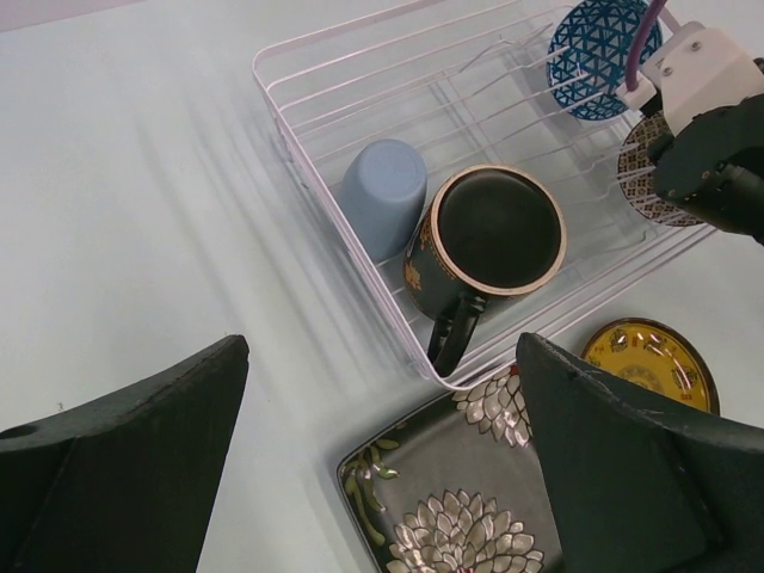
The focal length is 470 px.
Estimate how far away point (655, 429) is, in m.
0.072
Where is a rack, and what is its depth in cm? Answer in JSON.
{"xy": [444, 76], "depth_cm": 52.7}
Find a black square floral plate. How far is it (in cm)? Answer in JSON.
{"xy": [444, 492], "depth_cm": 39.2}
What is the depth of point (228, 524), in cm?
36.3
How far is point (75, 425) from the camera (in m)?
0.079
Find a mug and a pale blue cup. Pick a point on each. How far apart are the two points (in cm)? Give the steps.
Mug: pixel (490, 244), depth ≈ 33.4 cm
Pale blue cup: pixel (380, 197), depth ≈ 33.2 cm
Difference in the image plane ≈ 8.5 cm
Depth difference = 33.4 - 33.2 = 0.2 cm
Distance = √(difference in the image plane² + depth difference²) = √(8.5² + 0.2²) = 8.5 cm
